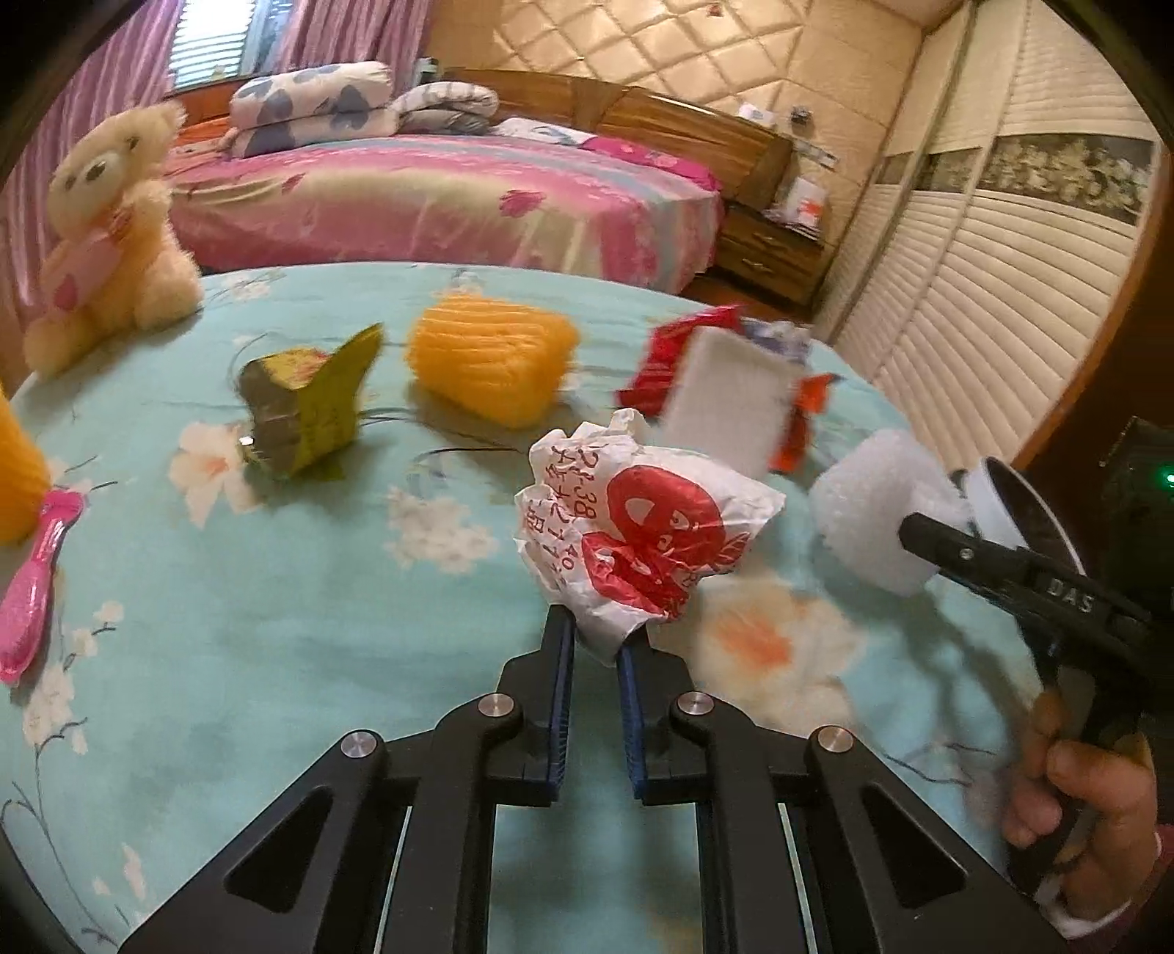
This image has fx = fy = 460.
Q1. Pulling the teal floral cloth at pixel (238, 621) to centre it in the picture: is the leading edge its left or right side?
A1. right

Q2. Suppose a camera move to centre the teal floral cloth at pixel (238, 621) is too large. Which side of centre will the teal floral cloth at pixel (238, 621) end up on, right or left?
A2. right

